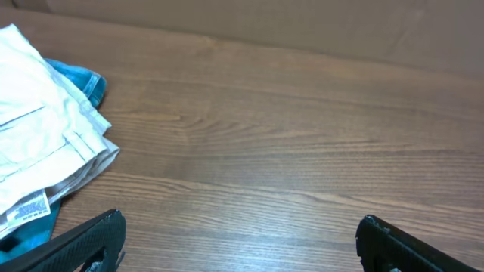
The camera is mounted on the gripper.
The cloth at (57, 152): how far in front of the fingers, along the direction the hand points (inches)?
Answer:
7.4
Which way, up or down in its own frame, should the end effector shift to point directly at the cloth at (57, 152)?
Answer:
down
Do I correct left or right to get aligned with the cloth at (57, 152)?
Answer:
left
